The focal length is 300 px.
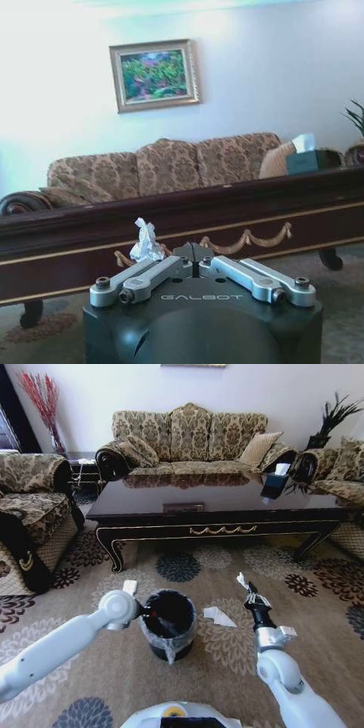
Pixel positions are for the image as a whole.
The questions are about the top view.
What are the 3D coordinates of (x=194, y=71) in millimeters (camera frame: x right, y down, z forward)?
(121, -1097, 2938)

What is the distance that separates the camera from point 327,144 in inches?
118.44

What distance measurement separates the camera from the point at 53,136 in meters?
2.774

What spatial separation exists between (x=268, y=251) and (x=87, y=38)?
285.6 cm

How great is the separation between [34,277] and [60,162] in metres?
1.952

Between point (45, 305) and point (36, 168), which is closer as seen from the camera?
point (45, 305)

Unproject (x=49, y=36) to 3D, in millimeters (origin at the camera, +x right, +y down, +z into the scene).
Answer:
(-1281, -1406, 2823)

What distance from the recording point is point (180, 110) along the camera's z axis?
9.568 feet

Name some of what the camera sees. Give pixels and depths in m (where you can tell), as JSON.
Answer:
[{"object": "trash", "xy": [143, 242]}, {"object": "table", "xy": [51, 250], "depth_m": 0.709}]

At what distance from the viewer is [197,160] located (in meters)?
2.613

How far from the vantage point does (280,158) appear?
2.251 metres

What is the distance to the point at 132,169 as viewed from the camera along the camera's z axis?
2.548 meters

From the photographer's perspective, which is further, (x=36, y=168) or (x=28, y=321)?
(x=36, y=168)

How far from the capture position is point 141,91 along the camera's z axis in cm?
288.0

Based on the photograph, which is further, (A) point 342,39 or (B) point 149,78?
(A) point 342,39

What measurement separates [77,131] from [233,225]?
2.403 metres

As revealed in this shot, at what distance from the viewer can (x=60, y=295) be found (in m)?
0.714

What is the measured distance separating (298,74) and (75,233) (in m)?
3.017
